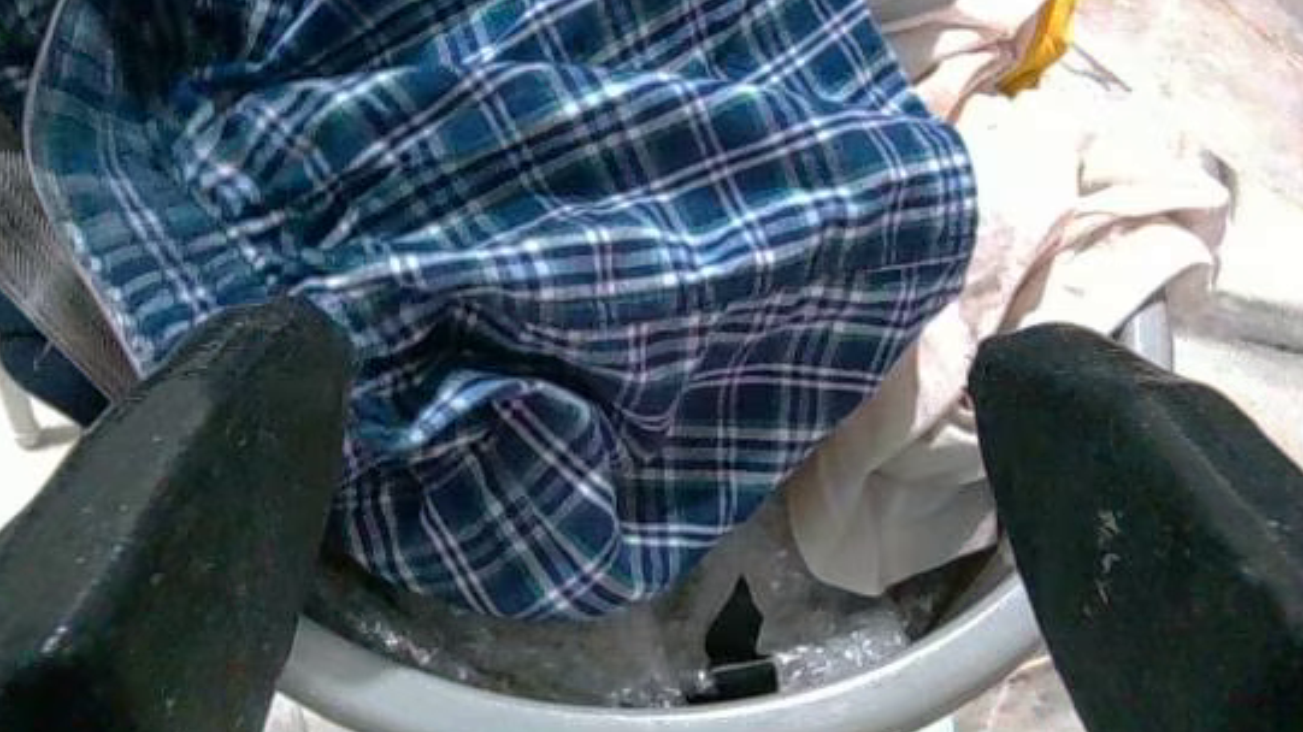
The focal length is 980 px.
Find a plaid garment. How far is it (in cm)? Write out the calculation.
Pixel: (514, 75)
Edges: (42, 191), (971, 191)
Size in pixels = 971 − 42 = 929 px
Real size ≈ 19.6 cm
Depth = focal length × real size / size in pixels = 980 × 19.6 / 929 = 20.7 cm
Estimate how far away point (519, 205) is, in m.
0.203
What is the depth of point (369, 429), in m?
0.201
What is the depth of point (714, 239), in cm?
20.5
